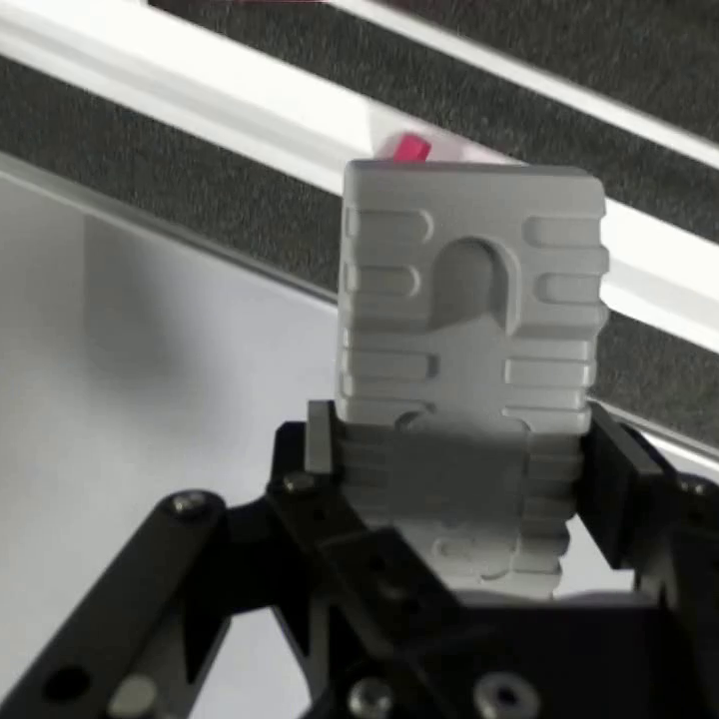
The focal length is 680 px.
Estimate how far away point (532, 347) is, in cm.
14.6
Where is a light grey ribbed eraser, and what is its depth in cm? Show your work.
Pixel: (473, 313)
Edge pixels: (338, 374), (592, 384)
Size in the image = sqrt((592 - 338)^2 + (384 - 374)^2) = 254 px
Physical size: about 5.5 cm
Distance from the camera = focal length * physical size / size in the image = 680 * 5.5 / 254 = 14.7 cm
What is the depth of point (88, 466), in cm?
43.1
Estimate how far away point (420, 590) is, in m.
0.091
